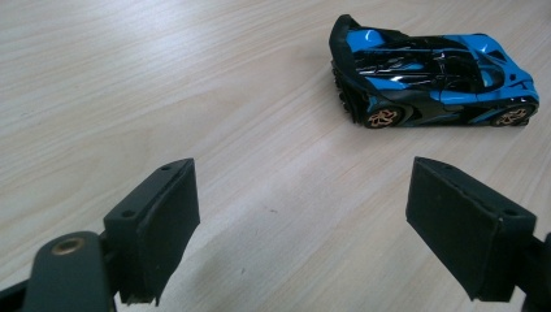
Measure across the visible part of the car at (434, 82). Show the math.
Actual size ≈ 5.7 cm
Edge pixels: (434, 35), (434, 125)
Apparent size = 125 - 35 = 90 px
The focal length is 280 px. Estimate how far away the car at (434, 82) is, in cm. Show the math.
Distance = focal length * actual size / apparent size = 280 * 5.7 / 90 = 17.7 cm
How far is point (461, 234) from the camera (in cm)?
7.1
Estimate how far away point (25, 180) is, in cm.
13.6
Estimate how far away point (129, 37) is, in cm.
19.5
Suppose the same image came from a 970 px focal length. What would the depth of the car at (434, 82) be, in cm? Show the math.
Distance = focal length * actual size / apparent size = 970 * 5.7 / 90 = 61.4 cm
